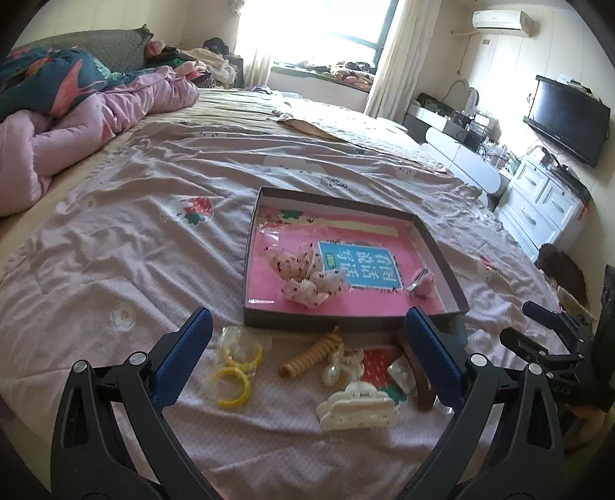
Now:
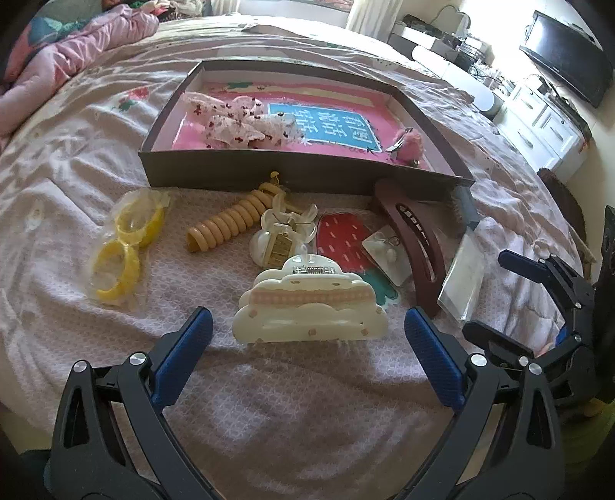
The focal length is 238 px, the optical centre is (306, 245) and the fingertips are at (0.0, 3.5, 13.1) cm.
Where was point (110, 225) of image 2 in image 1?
[222, 355]
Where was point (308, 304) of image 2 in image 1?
[360, 410]
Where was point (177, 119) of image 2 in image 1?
[256, 262]
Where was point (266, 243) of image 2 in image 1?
[334, 376]
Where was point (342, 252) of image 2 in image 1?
[374, 375]
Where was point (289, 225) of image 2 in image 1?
[347, 365]
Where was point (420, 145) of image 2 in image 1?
[432, 284]
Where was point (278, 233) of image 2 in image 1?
[341, 370]
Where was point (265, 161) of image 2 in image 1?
[331, 320]
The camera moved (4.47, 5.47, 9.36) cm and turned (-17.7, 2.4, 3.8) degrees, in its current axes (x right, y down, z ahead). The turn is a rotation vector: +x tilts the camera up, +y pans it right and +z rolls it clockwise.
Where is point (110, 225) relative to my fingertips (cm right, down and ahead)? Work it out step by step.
In image 1: (222, 355)
Lens distortion: too large to triangulate
Depth by eye ≈ 11.2 cm
Right of the camera ≈ -12.5 cm
Down from the camera ≈ -1.2 cm
From the fingertips = (right, down, depth) - fingertips = (-12.5, -1.2, 11.2) - (0.0, 3.5, 13.1) = (-12.5, -4.7, -1.9) cm
If I closed now, would that point be between the fingertips? no
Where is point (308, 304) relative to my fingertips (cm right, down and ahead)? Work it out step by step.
In image 1: (360, 410)
Lens distortion: too large to triangulate
Depth by eye ≈ 10.3 cm
Right of the camera = (x - centre x) × depth / focal length = (308 - 306) × 10.3 / 238 = 0.1 cm
Down from the camera = (y - centre y) × depth / focal length = (304 - 245) × 10.3 / 238 = 2.6 cm
From the fingertips = (right, down, depth) - fingertips = (0.1, 2.6, 10.3) - (0.0, 3.5, 13.1) = (0.1, -0.9, -2.8) cm
If I closed now, would that point be between the fingertips? maybe
